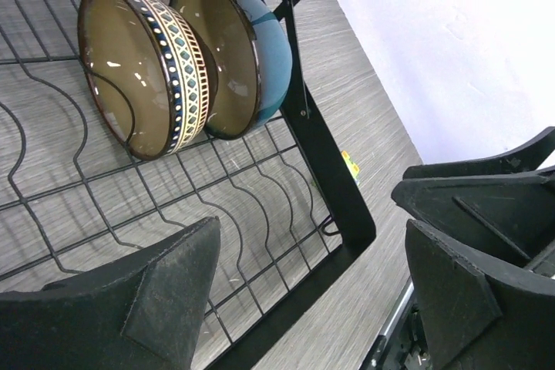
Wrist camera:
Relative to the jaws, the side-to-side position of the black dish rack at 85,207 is 16.6cm to the left.
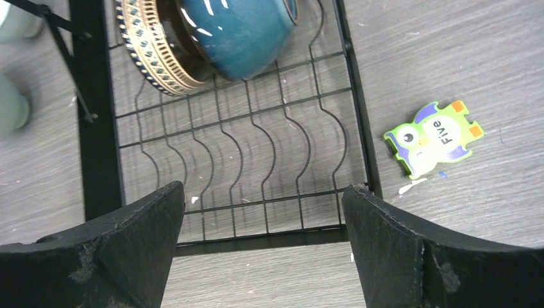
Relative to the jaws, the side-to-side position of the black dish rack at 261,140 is 0.4cm to the left.
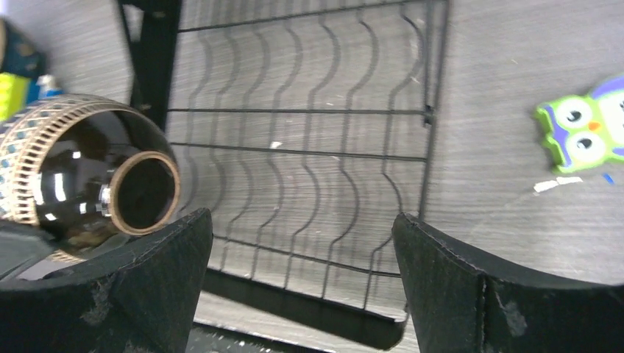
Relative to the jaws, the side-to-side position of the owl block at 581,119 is 18.0cm to the right.
